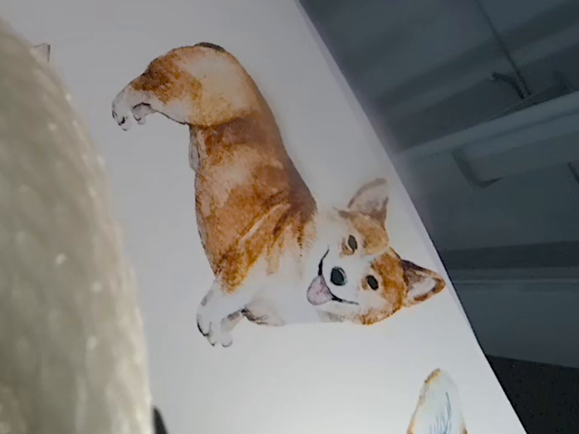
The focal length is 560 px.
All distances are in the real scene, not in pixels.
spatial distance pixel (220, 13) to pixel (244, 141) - 17.0 centimetres
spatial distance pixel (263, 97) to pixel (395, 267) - 25.5 centimetres
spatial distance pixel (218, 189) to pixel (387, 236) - 22.4 centimetres
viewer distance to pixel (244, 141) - 71.5 centimetres
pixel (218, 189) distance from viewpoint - 69.0 centimetres
